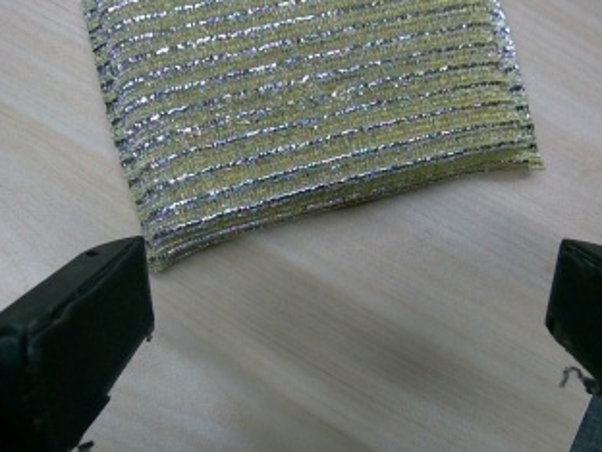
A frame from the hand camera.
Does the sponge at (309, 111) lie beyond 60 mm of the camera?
Yes
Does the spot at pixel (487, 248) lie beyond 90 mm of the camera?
Yes
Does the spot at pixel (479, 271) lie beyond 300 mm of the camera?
No
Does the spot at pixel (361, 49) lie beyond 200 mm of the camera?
No
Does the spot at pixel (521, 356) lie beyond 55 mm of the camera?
Yes
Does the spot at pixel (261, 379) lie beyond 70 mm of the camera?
Yes
